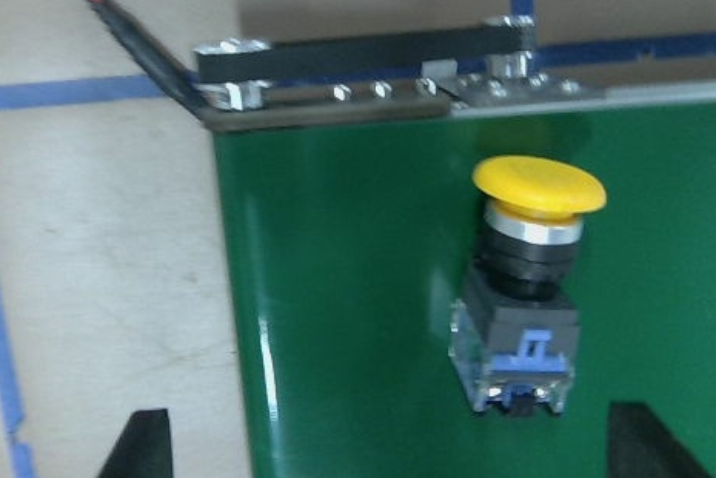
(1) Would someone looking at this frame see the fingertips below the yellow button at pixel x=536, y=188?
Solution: yes
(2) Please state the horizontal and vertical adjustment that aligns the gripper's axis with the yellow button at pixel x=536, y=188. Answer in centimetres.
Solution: right 5.2 cm and up 4.2 cm
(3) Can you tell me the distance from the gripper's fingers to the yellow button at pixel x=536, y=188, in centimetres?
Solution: 9.6 cm
